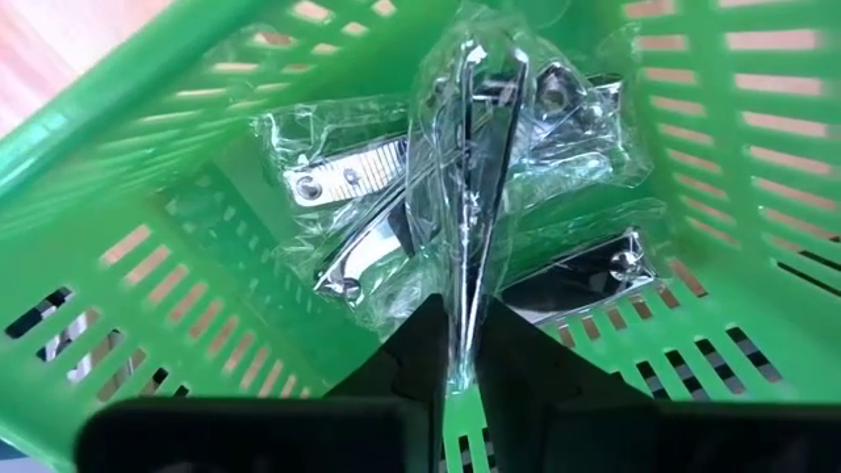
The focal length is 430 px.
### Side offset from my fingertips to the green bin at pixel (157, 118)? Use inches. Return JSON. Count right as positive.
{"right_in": -2.0}

